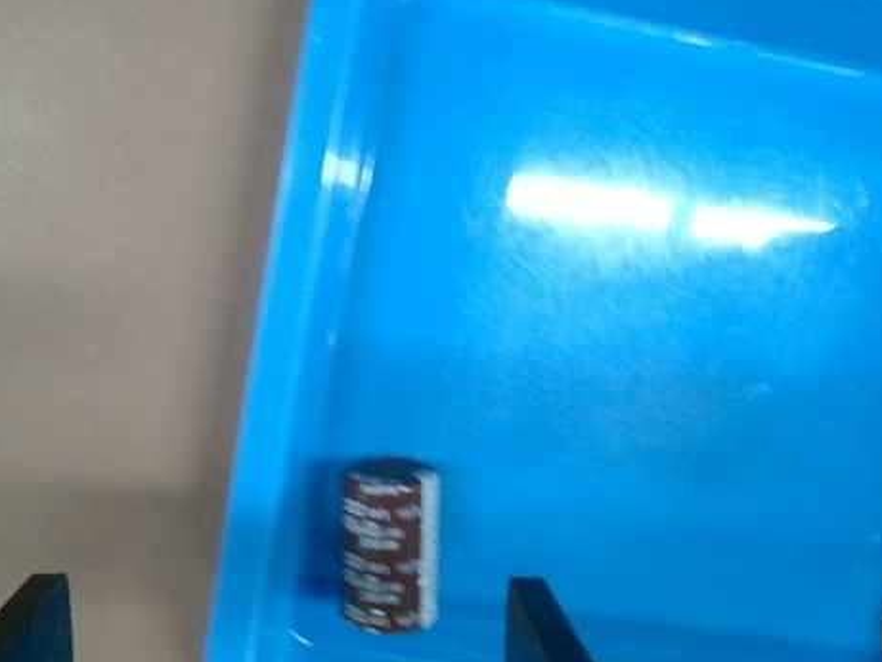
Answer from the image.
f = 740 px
Is it an upward or downward move in the gripper's image to point at the dark cylindrical electrolytic capacitor @ (391, 492)?
up
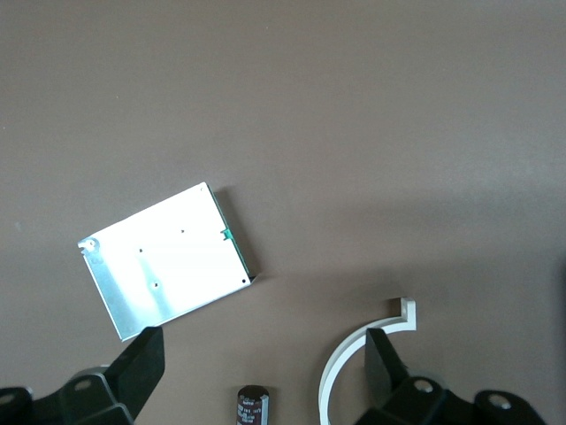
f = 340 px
Is it an upward or downward move in the gripper's image to point at the dark cylindrical electrolytic capacitor @ (252, 396)?
down
